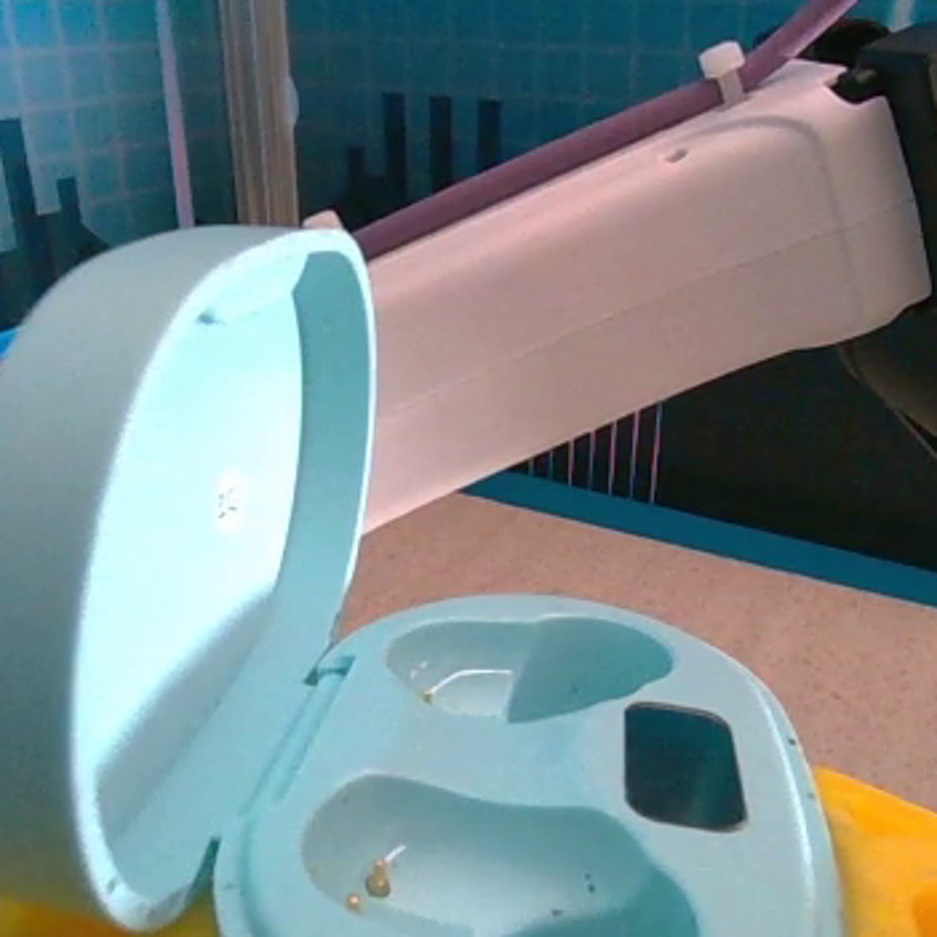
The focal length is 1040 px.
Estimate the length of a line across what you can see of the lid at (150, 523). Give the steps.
Physical span ~ 3.8 cm
Opposite edges: (49, 903), (229, 227)
Span in pixels = sqrt((229 - 49)**2 + (903 - 227)**2) = 700 px
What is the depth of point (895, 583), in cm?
74.5
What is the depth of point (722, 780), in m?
0.072
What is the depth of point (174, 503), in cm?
7.1
